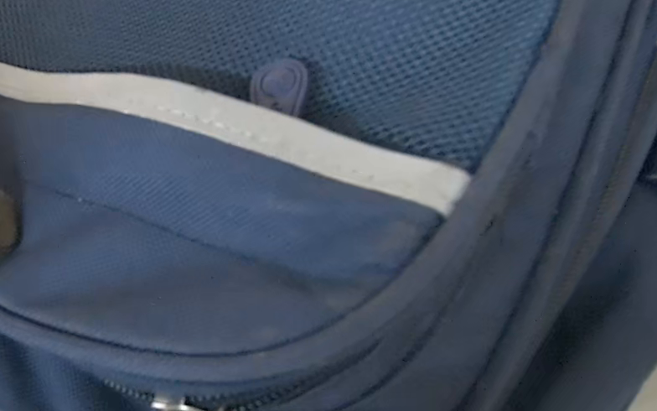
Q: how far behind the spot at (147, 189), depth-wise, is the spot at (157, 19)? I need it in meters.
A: 0.023 m
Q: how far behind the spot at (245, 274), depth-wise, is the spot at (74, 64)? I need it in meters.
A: 0.028 m
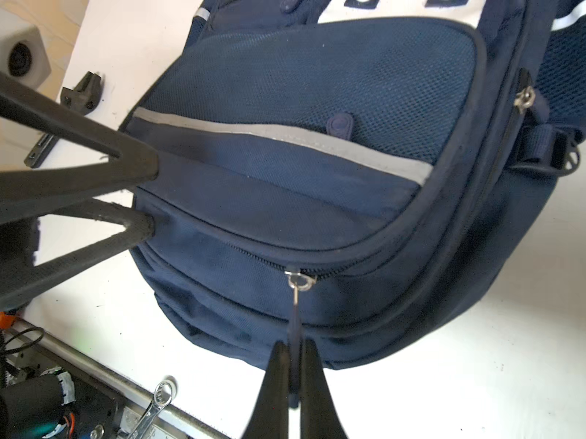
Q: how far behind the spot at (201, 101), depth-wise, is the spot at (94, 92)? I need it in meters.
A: 0.244 m
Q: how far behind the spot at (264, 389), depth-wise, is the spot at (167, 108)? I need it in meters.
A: 0.101 m
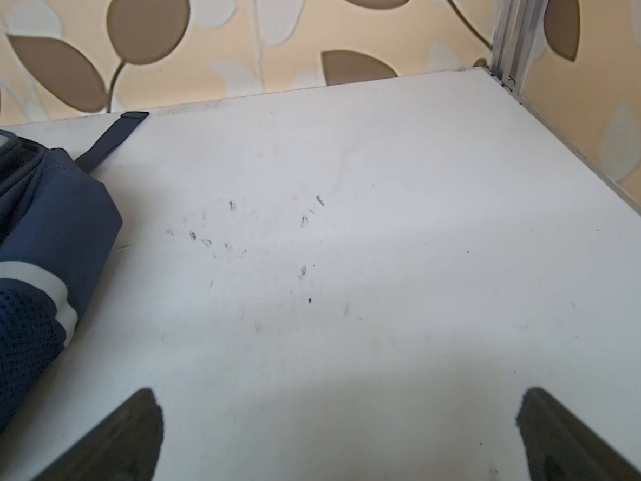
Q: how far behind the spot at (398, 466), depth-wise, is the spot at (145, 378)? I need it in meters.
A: 0.039 m
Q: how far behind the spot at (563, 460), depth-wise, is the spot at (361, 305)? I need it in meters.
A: 0.148 m
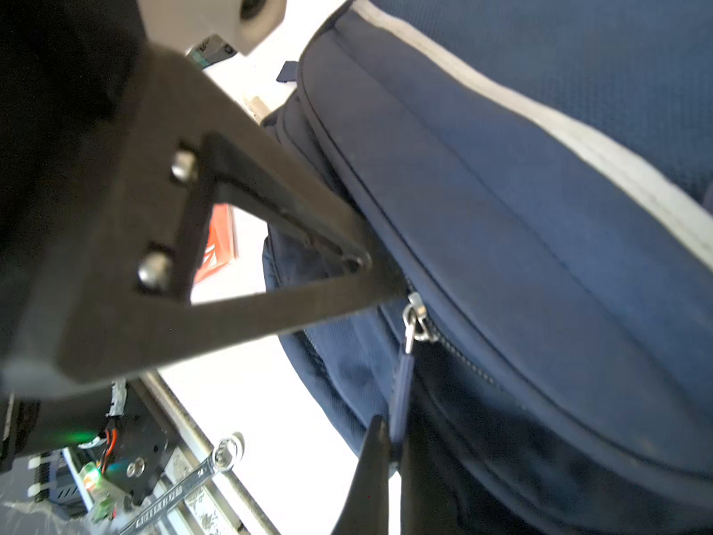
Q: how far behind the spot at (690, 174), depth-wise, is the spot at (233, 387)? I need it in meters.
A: 0.219 m
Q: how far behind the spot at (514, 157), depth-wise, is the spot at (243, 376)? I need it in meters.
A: 0.200 m
